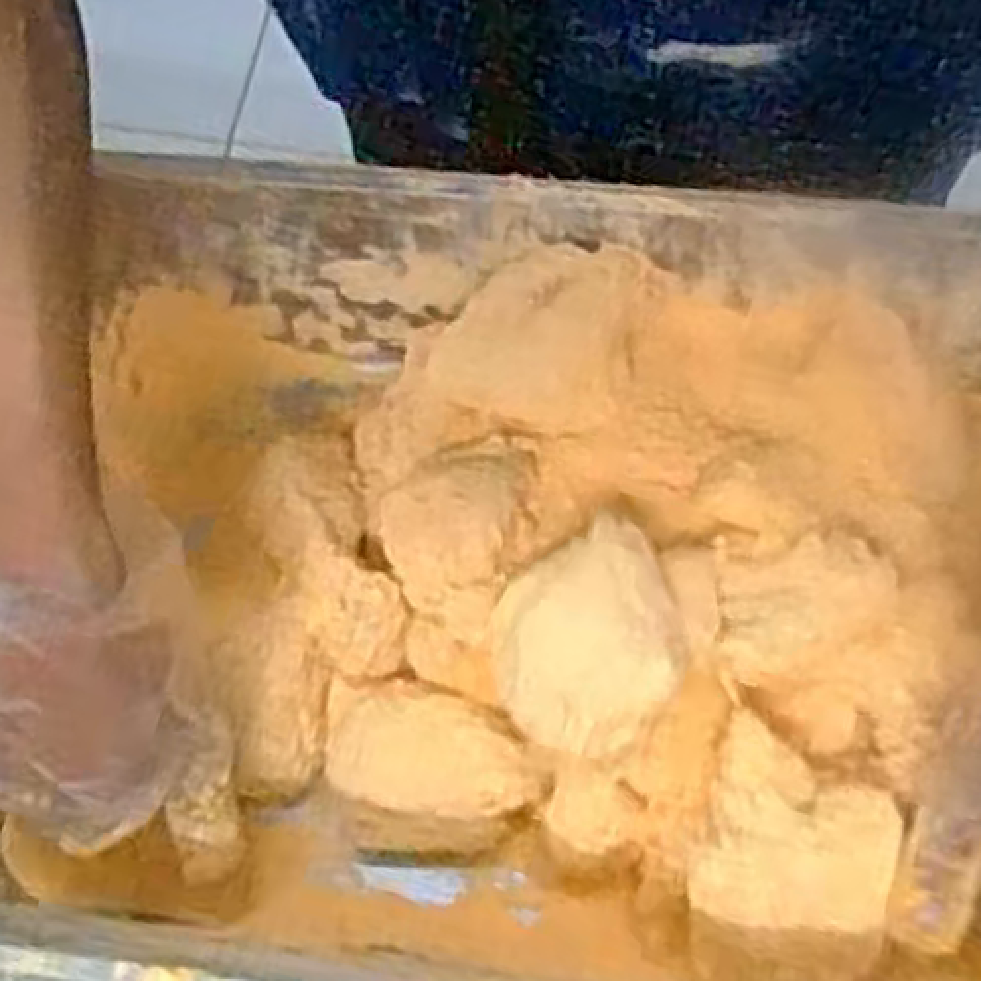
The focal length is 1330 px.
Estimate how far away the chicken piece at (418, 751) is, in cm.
58.3
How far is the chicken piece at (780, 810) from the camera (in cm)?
50.6
